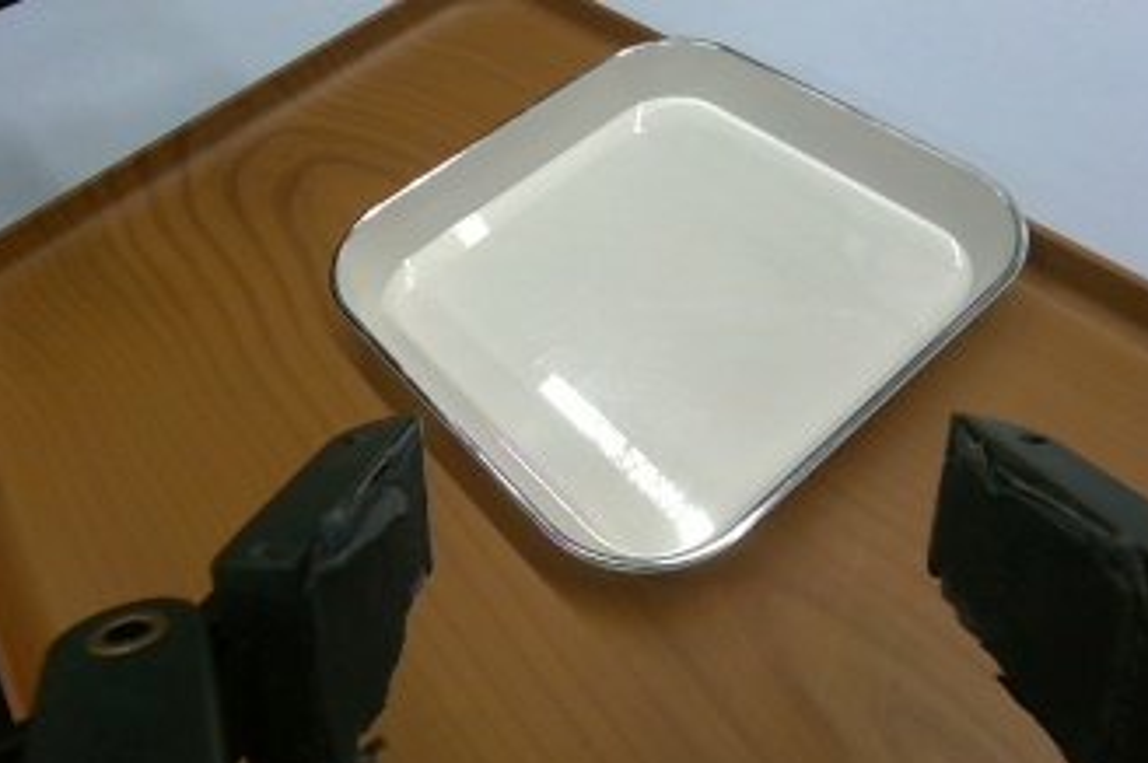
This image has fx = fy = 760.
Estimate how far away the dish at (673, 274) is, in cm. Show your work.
Real size ≈ 15.1 cm
Opposite edges: (473, 449), (842, 105)
Size in pixels = √((842 - 473)² + (449 - 105)²) = 504 px
Distance = focal length · real size / size in pixels = 760 · 15.1 / 504 = 22.8 cm
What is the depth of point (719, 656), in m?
0.166
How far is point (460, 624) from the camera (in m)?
0.179
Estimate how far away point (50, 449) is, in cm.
22.7
